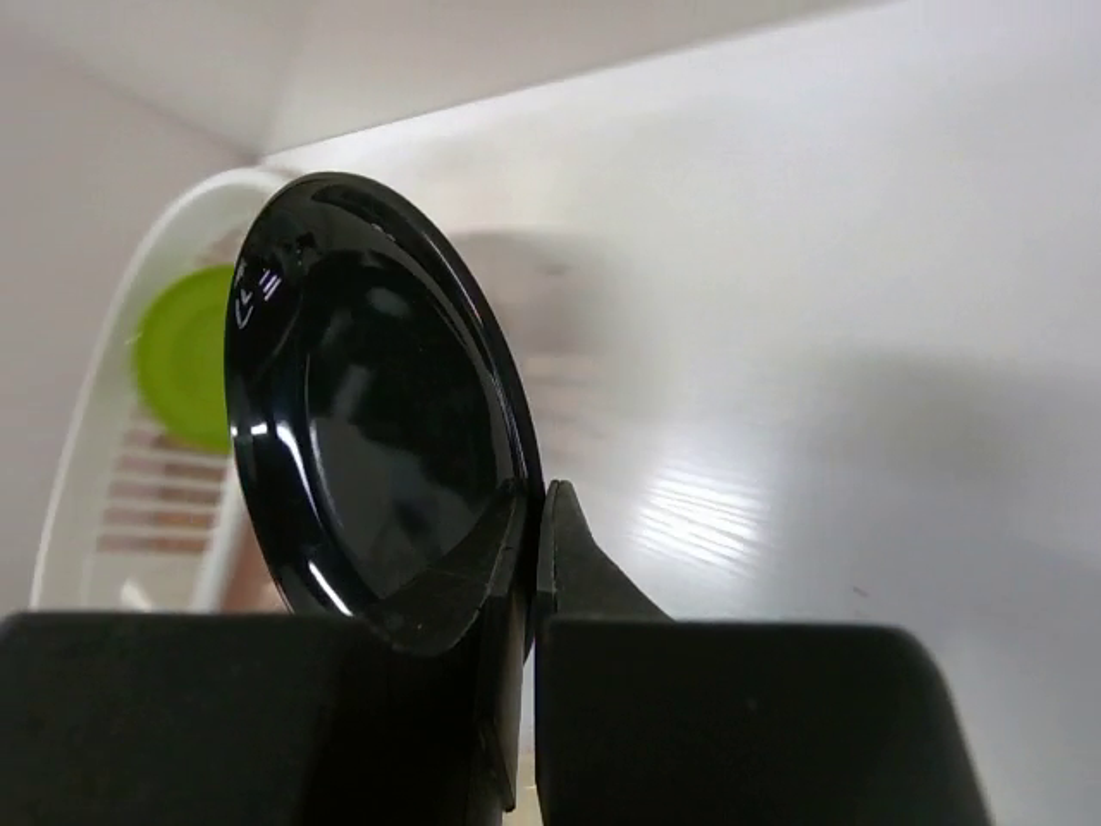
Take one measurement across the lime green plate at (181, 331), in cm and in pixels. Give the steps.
Real size ≈ 12.1 cm
Edges: (178, 438), (182, 278)
Apparent size = sqrt((182 - 178)^2 + (438 - 278)^2) = 160 px
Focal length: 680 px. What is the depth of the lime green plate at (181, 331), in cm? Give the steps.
Distance from the camera = focal length * real size / apparent size = 680 * 12.1 / 160 = 51.4 cm
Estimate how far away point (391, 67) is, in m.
0.537
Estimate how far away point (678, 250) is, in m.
0.387
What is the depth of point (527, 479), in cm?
13.9
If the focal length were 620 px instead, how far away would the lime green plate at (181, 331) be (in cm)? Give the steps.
Distance from the camera = focal length * real size / apparent size = 620 * 12.1 / 160 = 46.9 cm
